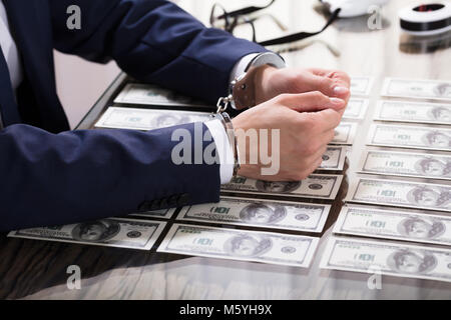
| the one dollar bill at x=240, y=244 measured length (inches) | 5.5 |
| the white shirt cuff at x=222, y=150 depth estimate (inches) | 41.7 |
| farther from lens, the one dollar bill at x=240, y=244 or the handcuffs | handcuffs |
